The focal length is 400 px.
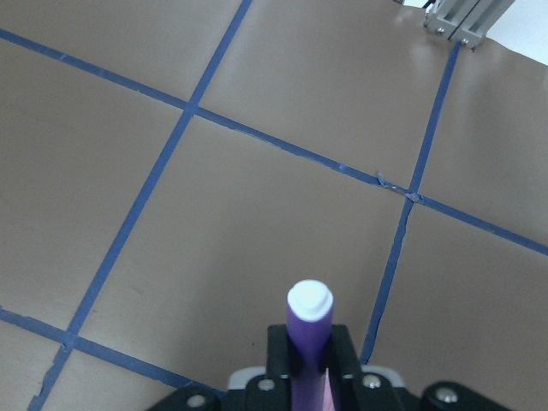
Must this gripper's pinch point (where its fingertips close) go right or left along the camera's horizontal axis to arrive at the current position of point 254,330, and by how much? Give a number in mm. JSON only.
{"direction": "left", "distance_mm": 31}

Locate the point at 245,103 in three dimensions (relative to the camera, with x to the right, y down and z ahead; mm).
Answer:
(-32, -109, 415)

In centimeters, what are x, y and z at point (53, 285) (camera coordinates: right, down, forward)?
(-19.0, 6.7, 33.8)

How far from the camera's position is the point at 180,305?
0.35 metres

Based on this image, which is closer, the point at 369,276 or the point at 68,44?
the point at 369,276

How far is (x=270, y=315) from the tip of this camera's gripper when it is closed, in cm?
19.9

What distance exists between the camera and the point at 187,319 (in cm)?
34.4

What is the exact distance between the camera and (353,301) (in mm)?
369

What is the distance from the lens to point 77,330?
33.0cm

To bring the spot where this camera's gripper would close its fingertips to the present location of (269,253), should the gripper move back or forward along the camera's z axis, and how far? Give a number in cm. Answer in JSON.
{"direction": "forward", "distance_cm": 21.1}

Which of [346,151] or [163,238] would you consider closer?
[163,238]

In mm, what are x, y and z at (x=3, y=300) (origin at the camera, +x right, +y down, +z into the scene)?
(-227, 78, 329)

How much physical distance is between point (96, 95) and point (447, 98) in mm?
378

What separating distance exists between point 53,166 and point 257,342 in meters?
0.25

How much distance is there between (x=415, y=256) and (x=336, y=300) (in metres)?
0.09

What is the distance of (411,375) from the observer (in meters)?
0.36

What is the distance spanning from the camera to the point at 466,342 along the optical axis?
37.2 centimetres

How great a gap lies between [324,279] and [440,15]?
1.090 ft

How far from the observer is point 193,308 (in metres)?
0.35

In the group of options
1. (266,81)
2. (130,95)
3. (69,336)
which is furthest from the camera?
(266,81)

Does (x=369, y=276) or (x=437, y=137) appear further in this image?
(x=437, y=137)

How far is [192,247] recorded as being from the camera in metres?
0.36

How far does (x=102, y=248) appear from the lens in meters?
0.35

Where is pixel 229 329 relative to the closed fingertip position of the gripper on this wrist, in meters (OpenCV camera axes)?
(-0.053, 0.049, 0.187)

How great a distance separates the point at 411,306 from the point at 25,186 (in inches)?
14.68

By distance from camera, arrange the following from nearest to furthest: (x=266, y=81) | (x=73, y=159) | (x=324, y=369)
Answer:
(x=324, y=369) → (x=73, y=159) → (x=266, y=81)

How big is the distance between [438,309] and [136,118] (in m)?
0.35
